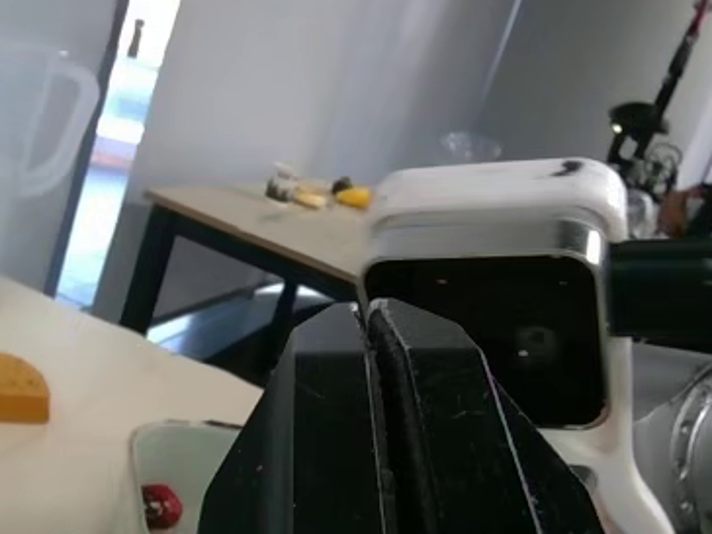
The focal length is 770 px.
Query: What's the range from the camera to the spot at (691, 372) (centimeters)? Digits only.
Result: 25.6
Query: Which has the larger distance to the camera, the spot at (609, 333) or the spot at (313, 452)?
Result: spot at (609, 333)
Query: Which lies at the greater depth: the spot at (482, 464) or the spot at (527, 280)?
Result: spot at (527, 280)
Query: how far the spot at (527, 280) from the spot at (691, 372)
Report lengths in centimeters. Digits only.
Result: 15.0
